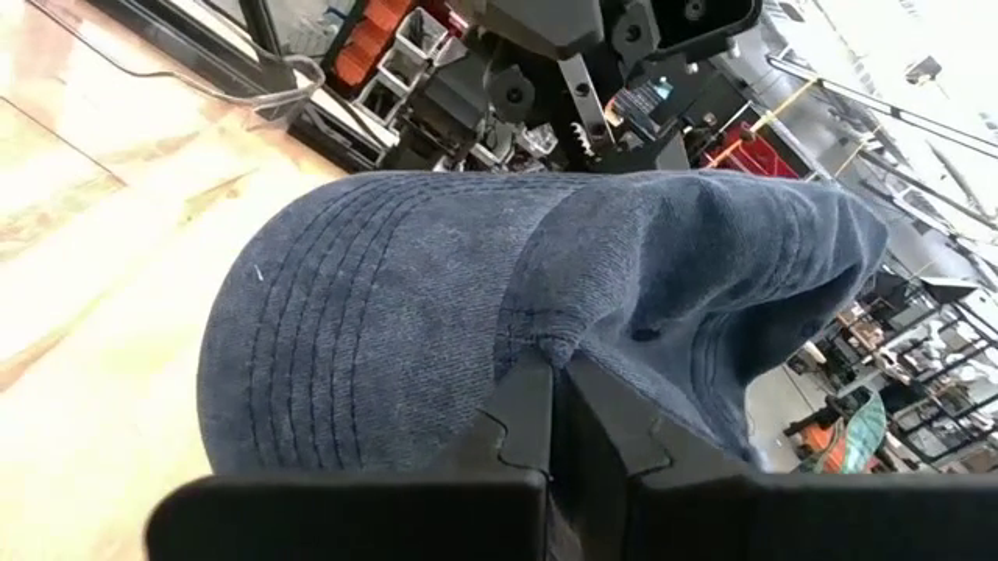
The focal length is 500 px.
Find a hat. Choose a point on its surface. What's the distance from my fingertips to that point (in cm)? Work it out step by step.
Where the fingertips would meet: at (549, 371), depth ≈ 10.9 cm
Hat: at (674, 273), depth ≈ 12.6 cm
Forward = object depth - fingertip depth = 12.6 - 10.9 = 1.7 cm
Right of the fingertips ≈ 3.3 cm
Down from the fingertips ≈ -2.2 cm
Distance = √(forward² + right² + down²) = √(1.7² + 3.3² + (-2.2)²) = 4.3 cm
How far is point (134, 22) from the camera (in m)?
0.494
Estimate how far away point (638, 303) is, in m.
0.123
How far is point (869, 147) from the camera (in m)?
4.512
